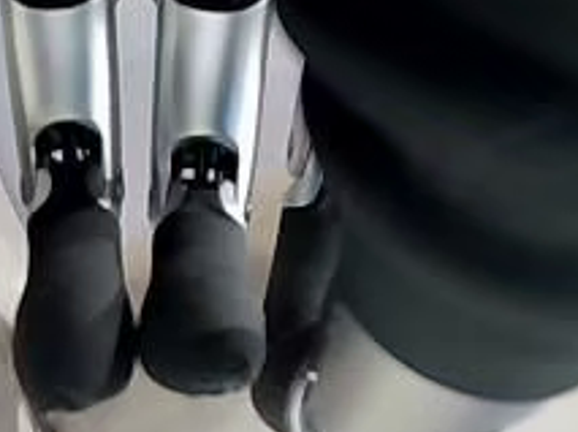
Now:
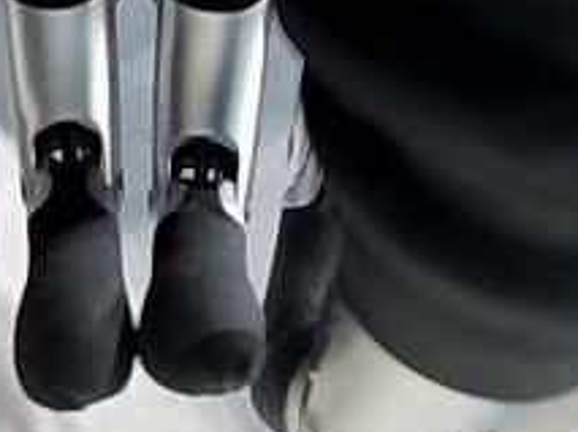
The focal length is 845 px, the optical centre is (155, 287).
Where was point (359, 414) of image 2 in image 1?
on the gripper
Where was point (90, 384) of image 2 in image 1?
on the gripper
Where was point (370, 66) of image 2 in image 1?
on the gripper
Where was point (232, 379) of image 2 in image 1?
on the gripper
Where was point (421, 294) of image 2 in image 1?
on the gripper
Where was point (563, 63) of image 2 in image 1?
on the gripper
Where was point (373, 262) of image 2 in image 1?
on the gripper
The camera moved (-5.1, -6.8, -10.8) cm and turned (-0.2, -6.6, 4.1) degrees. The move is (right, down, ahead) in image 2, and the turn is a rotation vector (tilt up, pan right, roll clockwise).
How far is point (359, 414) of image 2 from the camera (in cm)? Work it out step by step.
In image 1: it moves with the camera, so can't triangulate
Depth by eye ~ 9.4 cm
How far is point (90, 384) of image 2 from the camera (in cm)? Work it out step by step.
In image 1: it moves with the camera, so can't triangulate
Depth by eye ~ 11.0 cm
